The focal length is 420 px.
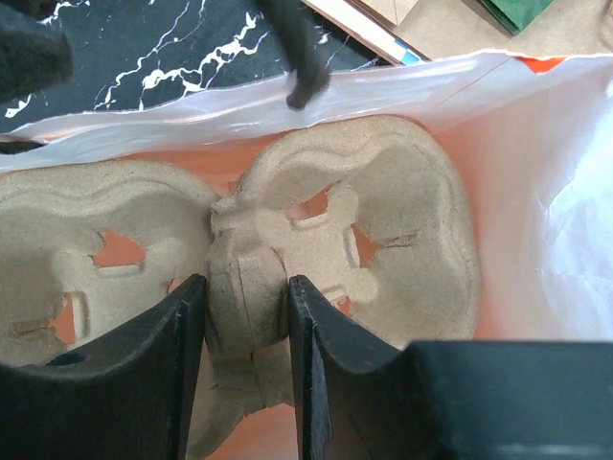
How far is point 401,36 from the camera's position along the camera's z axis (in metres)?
0.309

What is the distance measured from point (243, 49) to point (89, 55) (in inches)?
5.29

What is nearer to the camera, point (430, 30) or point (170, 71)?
point (430, 30)

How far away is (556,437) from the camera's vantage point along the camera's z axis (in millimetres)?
31

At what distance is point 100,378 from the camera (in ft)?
0.170

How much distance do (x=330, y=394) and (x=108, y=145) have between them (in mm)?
112

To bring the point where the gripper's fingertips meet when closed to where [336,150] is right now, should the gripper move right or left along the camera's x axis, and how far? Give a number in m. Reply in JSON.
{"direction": "right", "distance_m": 0.032}

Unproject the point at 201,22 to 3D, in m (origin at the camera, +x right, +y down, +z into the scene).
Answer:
(-0.088, -0.173, 0.340)

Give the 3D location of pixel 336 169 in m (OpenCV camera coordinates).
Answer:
(0.010, -0.021, 0.145)

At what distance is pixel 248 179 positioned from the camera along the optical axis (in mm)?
130

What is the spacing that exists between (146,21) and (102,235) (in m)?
0.269

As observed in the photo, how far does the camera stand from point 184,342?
10.6 cm

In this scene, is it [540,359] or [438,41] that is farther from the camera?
[438,41]

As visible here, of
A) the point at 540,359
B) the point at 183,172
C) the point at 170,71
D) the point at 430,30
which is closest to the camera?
the point at 540,359

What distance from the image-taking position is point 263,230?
0.141 meters

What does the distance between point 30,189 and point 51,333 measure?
0.195ft

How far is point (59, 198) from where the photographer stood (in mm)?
129

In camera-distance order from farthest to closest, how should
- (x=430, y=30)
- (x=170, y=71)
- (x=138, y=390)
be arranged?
(x=170, y=71) > (x=430, y=30) > (x=138, y=390)

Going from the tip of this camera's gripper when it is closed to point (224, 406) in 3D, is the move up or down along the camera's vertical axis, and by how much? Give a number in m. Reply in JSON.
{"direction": "down", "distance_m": 0.040}

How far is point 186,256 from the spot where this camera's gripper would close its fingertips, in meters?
0.025

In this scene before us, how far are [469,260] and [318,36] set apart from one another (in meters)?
0.252

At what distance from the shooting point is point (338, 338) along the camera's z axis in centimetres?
8.7

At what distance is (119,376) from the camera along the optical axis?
0.192 ft

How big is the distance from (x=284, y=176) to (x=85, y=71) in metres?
0.299

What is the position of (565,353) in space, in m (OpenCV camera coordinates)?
(0.021, 0.010, 0.036)

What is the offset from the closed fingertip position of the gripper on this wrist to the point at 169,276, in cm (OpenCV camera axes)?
(-3.1, -0.1, 0.9)
